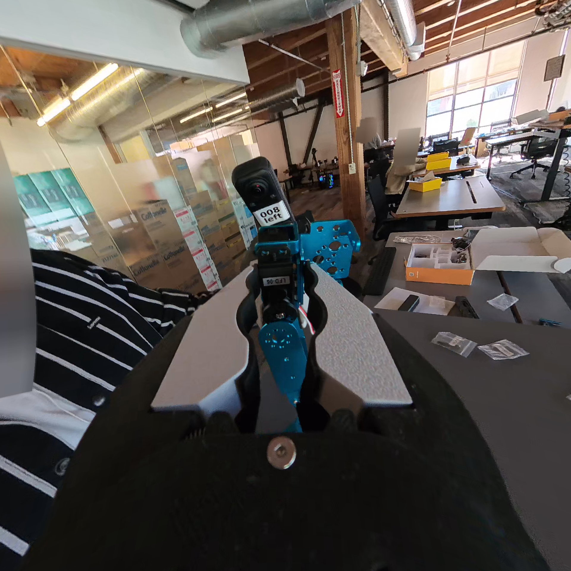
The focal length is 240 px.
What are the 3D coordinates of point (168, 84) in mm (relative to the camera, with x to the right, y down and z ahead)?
(-1229, -2113, 2523)

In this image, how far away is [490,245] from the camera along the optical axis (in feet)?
4.24

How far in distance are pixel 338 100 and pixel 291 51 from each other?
116.18 inches

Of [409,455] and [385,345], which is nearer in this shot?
[409,455]

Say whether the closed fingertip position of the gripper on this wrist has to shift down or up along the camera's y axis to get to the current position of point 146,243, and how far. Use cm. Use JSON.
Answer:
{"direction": "up", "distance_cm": 40.0}

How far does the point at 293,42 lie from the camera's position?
4235 mm

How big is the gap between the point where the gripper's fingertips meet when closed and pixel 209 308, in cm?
6.7

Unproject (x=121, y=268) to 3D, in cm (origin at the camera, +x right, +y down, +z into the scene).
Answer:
(-150.1, -15.4, 218.8)

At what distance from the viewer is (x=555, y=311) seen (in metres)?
0.93

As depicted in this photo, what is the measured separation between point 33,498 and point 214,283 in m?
3.05

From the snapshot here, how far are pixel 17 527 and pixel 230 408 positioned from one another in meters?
0.30

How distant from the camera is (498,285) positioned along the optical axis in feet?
3.70

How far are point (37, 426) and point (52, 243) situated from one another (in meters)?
2.19

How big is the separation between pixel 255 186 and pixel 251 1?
3044mm

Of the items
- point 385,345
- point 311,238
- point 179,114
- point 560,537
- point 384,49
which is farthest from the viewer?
point 384,49

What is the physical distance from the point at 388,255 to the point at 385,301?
524mm

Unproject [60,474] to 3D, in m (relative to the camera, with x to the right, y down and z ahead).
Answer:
(-0.217, 0.183, 0.231)

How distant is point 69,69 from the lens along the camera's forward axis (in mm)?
3187

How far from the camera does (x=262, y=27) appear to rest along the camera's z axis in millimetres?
2234

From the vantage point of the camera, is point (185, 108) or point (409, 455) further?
point (185, 108)

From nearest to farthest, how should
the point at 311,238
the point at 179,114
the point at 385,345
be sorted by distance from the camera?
the point at 385,345, the point at 311,238, the point at 179,114

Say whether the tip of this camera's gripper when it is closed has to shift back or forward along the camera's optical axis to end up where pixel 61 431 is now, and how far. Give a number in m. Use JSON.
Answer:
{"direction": "forward", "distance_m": 0.091}

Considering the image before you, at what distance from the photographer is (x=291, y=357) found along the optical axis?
0.15 meters

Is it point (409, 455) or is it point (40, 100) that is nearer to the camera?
point (409, 455)

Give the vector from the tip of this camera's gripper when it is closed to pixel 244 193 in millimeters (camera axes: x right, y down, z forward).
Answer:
(-43, -87, 106)

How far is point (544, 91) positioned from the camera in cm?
490.9

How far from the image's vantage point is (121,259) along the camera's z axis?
85.75 inches
